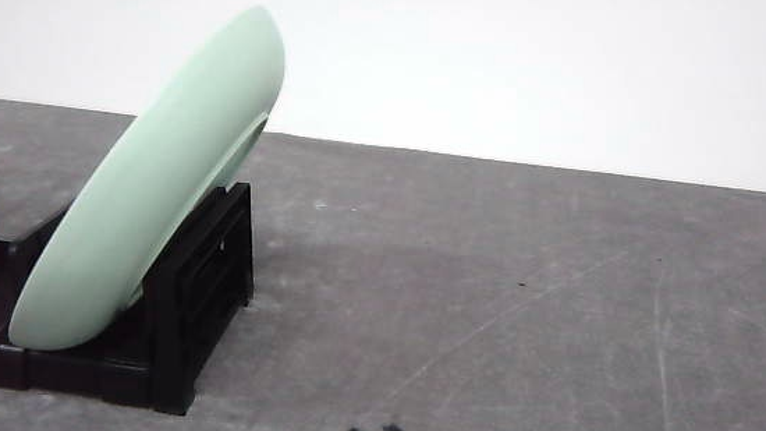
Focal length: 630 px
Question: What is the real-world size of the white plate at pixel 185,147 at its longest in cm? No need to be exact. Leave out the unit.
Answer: 17

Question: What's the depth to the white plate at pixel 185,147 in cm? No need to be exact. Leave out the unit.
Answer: 23

